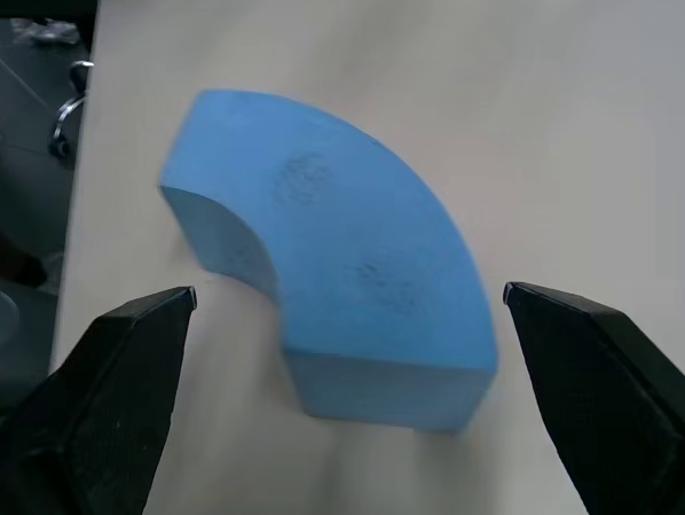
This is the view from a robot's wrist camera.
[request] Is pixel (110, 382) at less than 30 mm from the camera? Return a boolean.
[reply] False
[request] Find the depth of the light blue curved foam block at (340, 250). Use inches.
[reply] 4.3 in.
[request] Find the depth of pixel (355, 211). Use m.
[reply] 0.115 m.
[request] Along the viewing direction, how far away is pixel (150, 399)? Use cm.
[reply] 7.6 cm.
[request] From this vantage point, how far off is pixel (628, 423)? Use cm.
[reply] 6.4 cm.
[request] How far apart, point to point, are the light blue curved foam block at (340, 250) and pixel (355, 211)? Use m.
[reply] 0.012 m.
